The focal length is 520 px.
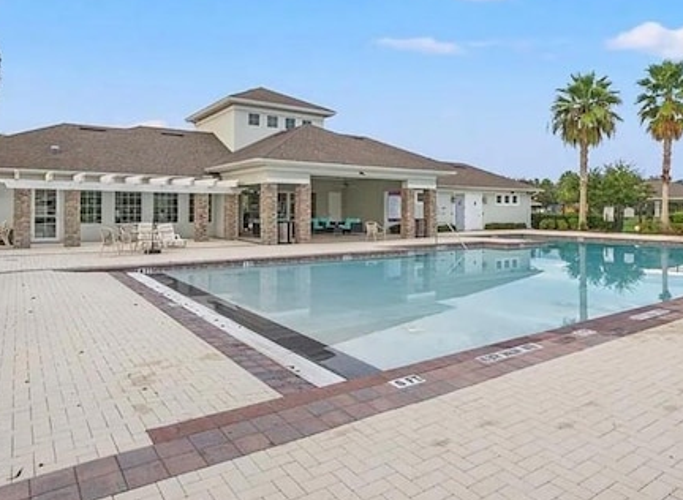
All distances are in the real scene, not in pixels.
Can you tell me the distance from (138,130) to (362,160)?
12917mm

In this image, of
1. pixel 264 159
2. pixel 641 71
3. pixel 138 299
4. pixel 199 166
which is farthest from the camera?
pixel 641 71

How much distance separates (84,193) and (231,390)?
1926 centimetres

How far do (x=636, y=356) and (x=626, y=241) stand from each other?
23.1 metres

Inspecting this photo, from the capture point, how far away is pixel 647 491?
3597 mm

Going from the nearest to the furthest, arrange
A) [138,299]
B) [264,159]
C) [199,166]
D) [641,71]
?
[138,299] < [264,159] < [199,166] < [641,71]

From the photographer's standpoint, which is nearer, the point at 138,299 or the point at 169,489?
the point at 169,489

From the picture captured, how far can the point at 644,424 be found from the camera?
4.67 metres

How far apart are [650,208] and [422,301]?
164ft

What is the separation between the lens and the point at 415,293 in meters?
13.0

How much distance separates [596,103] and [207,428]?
3407 cm

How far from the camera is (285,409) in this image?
4.65 m

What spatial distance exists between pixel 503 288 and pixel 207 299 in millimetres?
7735

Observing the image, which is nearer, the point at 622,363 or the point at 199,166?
the point at 622,363

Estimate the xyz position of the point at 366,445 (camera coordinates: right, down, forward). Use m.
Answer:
(0.16, 1.46, 4.02)

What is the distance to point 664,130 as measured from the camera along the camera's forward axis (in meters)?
30.4

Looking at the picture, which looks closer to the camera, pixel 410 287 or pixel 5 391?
pixel 5 391

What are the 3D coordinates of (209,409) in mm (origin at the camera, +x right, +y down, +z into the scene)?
(-1186, 1406, 4574)

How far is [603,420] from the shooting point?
15.5ft

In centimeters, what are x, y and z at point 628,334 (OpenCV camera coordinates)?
(398, 117, 788)

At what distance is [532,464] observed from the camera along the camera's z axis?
3.87 metres

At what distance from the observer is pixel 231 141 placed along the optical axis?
89.9 feet

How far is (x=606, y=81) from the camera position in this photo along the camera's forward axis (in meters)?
32.4
